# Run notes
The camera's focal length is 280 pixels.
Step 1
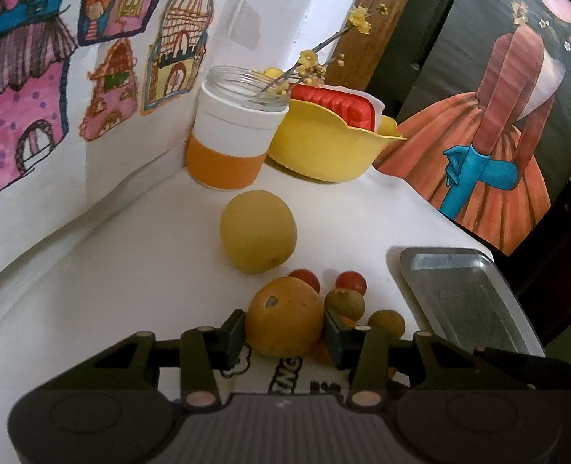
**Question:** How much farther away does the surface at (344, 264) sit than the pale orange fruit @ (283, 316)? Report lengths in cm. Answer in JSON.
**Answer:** {"answer_cm": 12.4}

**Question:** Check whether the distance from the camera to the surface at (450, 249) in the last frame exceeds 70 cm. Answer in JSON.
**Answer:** {"answer": false}

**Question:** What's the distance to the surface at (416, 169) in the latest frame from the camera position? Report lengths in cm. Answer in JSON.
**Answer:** {"answer_cm": 68.0}

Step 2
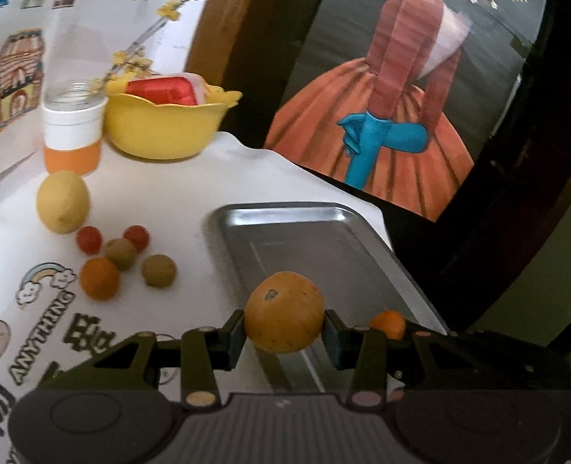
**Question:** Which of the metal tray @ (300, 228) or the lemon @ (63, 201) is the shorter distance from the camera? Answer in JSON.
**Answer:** {"answer": "lemon"}

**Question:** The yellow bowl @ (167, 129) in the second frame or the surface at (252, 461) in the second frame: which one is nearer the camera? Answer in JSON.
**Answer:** {"answer": "surface at (252, 461) in the second frame"}

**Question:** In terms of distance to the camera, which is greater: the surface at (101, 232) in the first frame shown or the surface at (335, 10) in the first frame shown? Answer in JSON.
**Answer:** {"answer": "surface at (335, 10) in the first frame shown"}

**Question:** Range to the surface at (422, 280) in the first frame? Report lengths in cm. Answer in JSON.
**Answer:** {"answer_cm": 27.4}

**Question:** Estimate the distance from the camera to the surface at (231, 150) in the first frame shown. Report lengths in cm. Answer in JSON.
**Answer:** {"answer_cm": 23.7}

